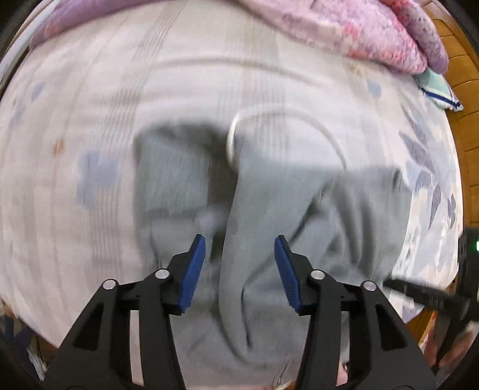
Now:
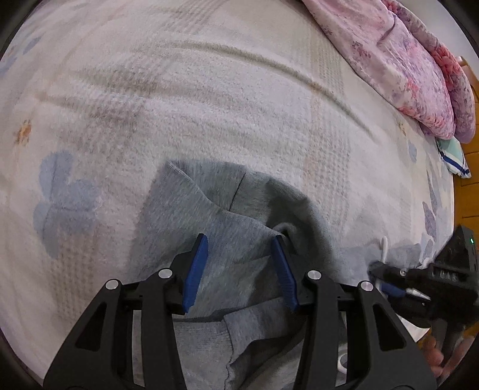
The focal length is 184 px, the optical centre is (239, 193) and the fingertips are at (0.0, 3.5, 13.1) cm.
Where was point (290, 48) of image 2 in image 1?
[225, 41]
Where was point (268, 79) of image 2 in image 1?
[209, 70]
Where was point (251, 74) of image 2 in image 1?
[196, 72]
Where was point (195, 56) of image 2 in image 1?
[159, 72]
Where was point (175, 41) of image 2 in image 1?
[145, 66]
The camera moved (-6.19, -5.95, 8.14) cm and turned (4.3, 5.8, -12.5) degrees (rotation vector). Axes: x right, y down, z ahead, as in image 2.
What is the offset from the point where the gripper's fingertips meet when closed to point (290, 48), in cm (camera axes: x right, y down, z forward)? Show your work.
In image 1: (225, 41)
Lens distortion: too large to triangulate
Estimated depth ~ 18.7 cm
Right of the camera ~ 7.1 cm
Down from the camera ~ -20.0 cm
Offset = (right, down, depth) - fingertips = (7.1, -20.0, 18.7) - (0.0, 3.5, 13.1) = (7.1, -23.5, 5.6) cm
Would closing now pinch that exact spot? no
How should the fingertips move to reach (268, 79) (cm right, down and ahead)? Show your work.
In image 1: (209, 70)
Lens distortion: too large to triangulate
Estimated depth ~ 16.7 cm
Right of the camera ~ 3.2 cm
Down from the camera ~ -12.2 cm
Offset = (right, down, depth) - fingertips = (3.2, -12.2, 16.7) - (0.0, 3.5, 13.1) = (3.2, -15.7, 3.6) cm
Would closing now pinch that exact spot? no
